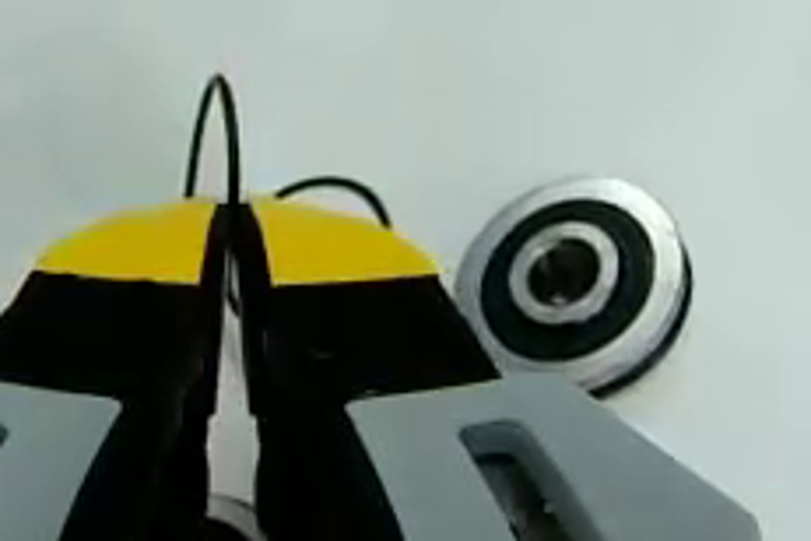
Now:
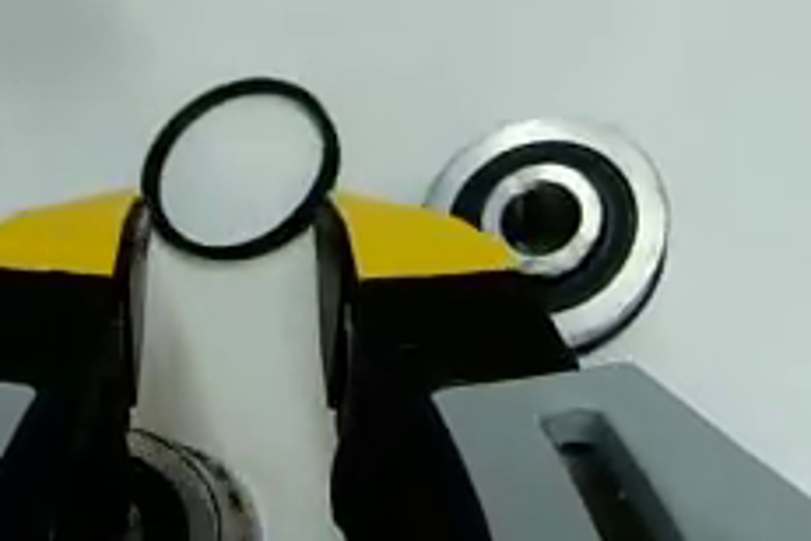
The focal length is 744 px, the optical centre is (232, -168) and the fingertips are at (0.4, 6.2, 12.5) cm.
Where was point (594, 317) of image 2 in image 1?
[612, 359]
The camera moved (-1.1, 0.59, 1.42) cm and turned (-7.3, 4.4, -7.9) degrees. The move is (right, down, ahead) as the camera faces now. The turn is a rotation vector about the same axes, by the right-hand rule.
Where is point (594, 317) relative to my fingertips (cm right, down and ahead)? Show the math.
Match in image 1: (612, 359)
Lens distortion: large, but it has little effect on this depth
With the camera's turn undone = (612, 359) rotated by (7.3, -4.4, 7.9) degrees = (456, 252)
Disparity in x = 456 - 594 = -138 px
Pixels from centre = 456 - 232 = 224 px
Depth = (focal length * move right - pixels from centre * move ahead) / disparity = (744 * (-1.1) - 224 * 1.42) / (-138) = (-818.4 - 318.08) / (-138) = -1136.48 / (-138) = 8.2 cm
Right of the camera: about 5.3 cm
Down from the camera: about 7.0 cm
From the fingertips = (right, down, depth) - fingertips = (5.3, 7.0, 8.2) - (0.4, 6.2, 12.5) = (4.9, 0.8, -4.3) cm
Between the fingers? maybe
